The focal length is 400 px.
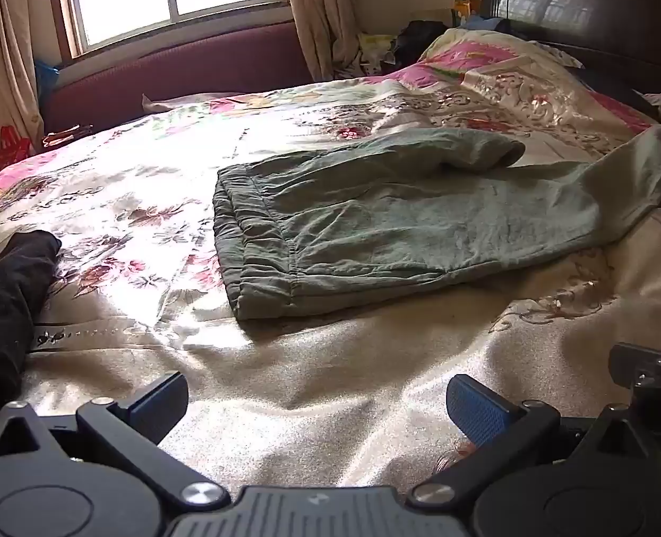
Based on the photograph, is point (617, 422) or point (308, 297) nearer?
point (617, 422)

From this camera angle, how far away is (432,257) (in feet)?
1.04

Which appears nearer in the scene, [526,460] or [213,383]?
[526,460]

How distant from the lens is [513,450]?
7.2cm

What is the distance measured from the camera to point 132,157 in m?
0.75

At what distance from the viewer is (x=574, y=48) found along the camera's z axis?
35.43 inches

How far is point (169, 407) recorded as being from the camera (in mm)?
124

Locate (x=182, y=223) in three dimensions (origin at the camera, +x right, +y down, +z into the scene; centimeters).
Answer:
(-17.5, -5.4, 44.7)

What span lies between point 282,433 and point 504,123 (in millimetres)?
726

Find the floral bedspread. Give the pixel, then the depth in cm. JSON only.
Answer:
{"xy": [314, 367], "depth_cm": 24.3}

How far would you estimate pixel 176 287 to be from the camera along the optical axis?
327 millimetres

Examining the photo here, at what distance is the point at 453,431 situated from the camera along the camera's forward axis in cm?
19.0

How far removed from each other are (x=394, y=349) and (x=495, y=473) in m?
0.19

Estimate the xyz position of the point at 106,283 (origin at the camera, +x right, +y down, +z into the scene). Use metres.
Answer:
(-0.213, 0.012, 0.335)

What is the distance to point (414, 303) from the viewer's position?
286mm

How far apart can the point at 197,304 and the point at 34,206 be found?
536mm

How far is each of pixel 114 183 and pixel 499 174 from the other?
62.4 centimetres

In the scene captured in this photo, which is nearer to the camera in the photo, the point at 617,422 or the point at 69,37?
the point at 617,422
